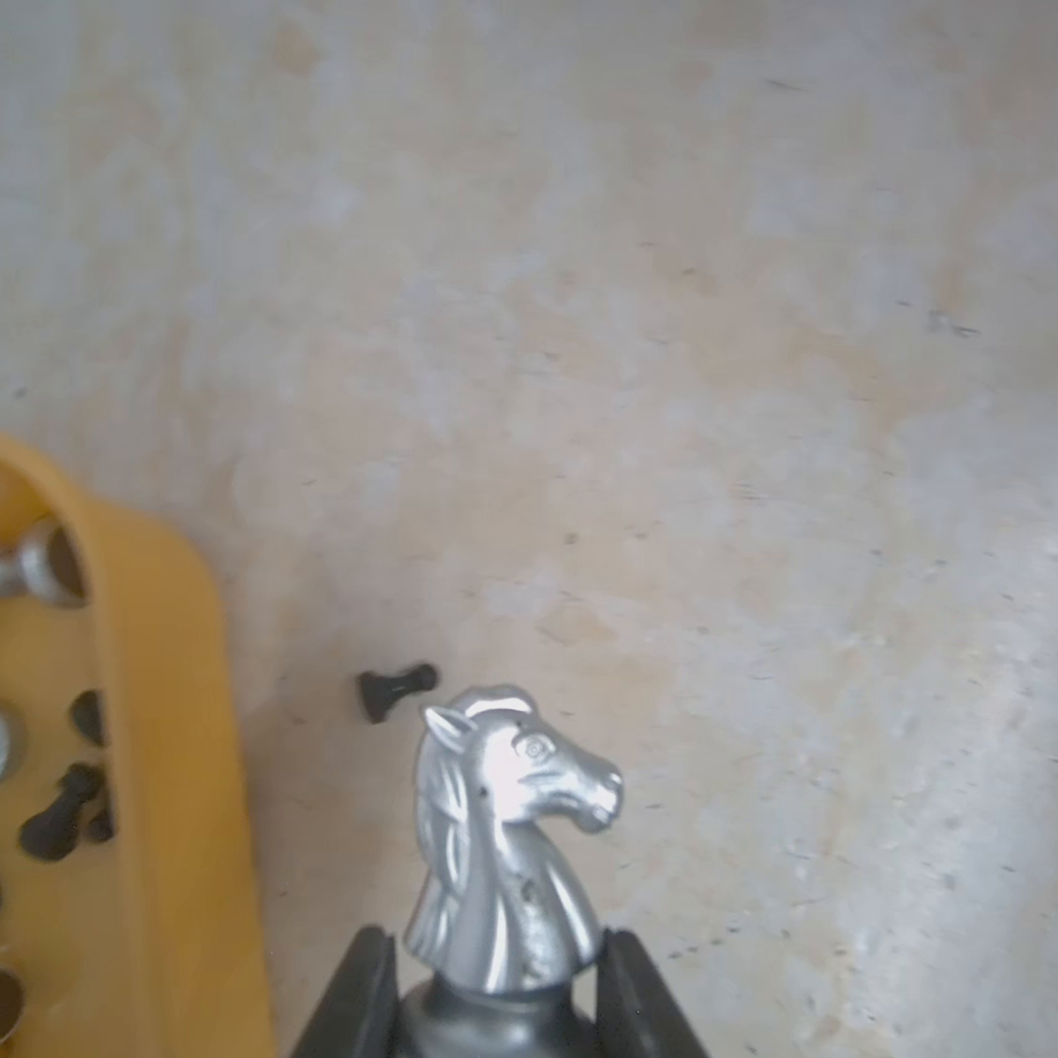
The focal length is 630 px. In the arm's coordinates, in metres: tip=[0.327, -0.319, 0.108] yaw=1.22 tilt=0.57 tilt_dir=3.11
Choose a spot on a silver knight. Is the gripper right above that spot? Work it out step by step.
Silver knight: pixel (507, 836)
Spot straight below the gripper: (473, 937)
Error right in the picture ≈ 0.007 m
Error up in the picture ≈ 0.019 m
Picture right, in the arm's axes = (cos(yaw), sin(yaw)) = (cos(1.22), sin(1.22)) = (0.344, 0.939)
Picture up, in the arm's axes = (-sin(yaw), cos(yaw)) = (-0.939, 0.344)
Move = error right * picture right + error up * picture up = 0.007 * (0.344, 0.939) + 0.019 * (-0.939, 0.344) = (-0.015, 0.013) m
New position = tip + move = (0.327, -0.319) + (-0.015, 0.013) = (0.312, -0.306) m
Length of the move = sqrt((-0.015)^2 + 0.013^2) = 0.01985 m
Lined up (within 0.02 m)? 0.01985 < 0.02, so yes
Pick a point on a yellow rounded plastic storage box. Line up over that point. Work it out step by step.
Yellow rounded plastic storage box: pixel (182, 776)
Spot straight below the gripper: (473, 937)
Error right in the picture ≈ -0.093 m
Error up in the picture ≈ 0.006 m
Picture right, in the arm's axes = (cos(yaw), sin(yaw)) = (cos(1.22), sin(1.22)) = (0.344, 0.939)
Picture up, in the arm's axes = (-sin(yaw), cos(yaw)) = (-0.939, 0.344)
Move = error right * picture right + error up * picture up = -0.093 * (0.344, 0.939) + 0.006 * (-0.939, 0.344) = (-0.038, -0.085) m
New position = tip + move = (0.327, -0.319) + (-0.038, -0.085) = (0.289, -0.404) m
Length of the move = sqrt((-0.038)^2 + (-0.085)^2) = 0.093 m
Already lined up (within 0.02 m)? 0.093 >= 0.02, so no
